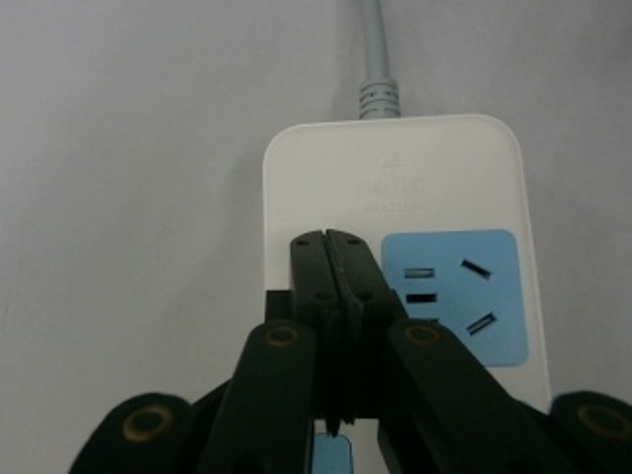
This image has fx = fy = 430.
Compute the depth of the point at (74, 26) in camera coordinates. Answer in mm. No need to be exact.
=> approximately 168 mm
Could you check which is nearer to the camera, the point at (443, 251) or the point at (83, 372)?
=> the point at (443, 251)
camera to the blue socket at (461, 297) distance pls
Answer in mm. No need to be exact.
=> approximately 114 mm
how far between the point at (26, 378) and the blue socket at (461, 297)
Answer in mm. No need to be exact.
=> approximately 148 mm
How far back from the lens is the point at (415, 70)? Answer in mm. No need to be exact.
=> approximately 157 mm
Estimate how far from the lens the point at (202, 133) is. Answer in mm. No need to be exact.
=> approximately 158 mm
i need the depth for the point at (70, 281)
Answer in mm. No need to be exact.
=> approximately 151 mm
